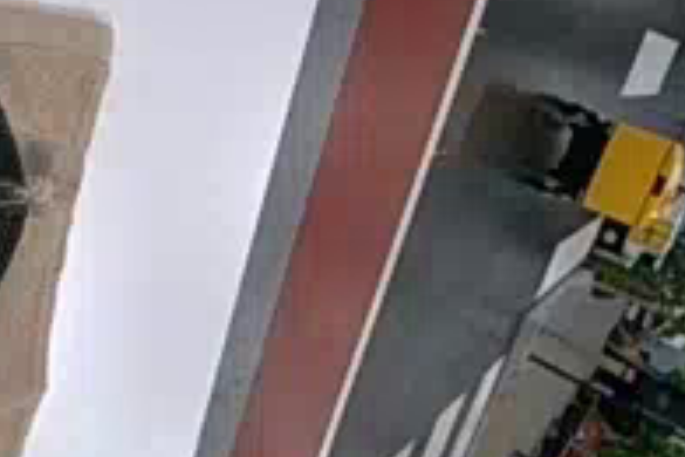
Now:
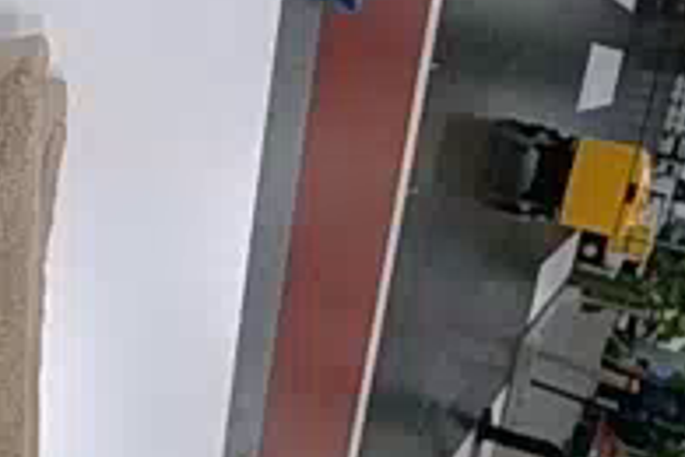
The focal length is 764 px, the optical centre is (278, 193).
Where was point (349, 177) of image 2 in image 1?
[378, 131]
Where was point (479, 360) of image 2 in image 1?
[480, 328]
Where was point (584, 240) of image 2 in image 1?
[606, 226]
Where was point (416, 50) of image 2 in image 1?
[464, 14]
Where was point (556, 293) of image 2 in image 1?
[568, 274]
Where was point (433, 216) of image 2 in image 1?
[457, 180]
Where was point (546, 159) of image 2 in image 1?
[579, 140]
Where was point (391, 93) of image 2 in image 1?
[433, 53]
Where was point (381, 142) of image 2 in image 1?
[415, 100]
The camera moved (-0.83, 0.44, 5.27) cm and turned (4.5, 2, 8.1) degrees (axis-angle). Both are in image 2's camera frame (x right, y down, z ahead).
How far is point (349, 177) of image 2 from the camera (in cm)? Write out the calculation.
In image 1: (378, 131)
Lens distortion: small
Without the rotation = (378, 131) rotated by (-4.5, -2, -8.1) degrees = (345, 180)
Disparity in x = 345 - 349 = -4 px, too small to triangulate
Depth: about 257.8 cm
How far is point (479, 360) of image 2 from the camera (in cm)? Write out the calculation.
In image 1: (480, 328)
Lens distortion: small
Without the rotation = (480, 328) rotated by (-4.5, -2, -8.1) degrees = (476, 361)
Disparity in x = 476 - 479 = -3 px, too small to triangulate
Depth: about 529.1 cm
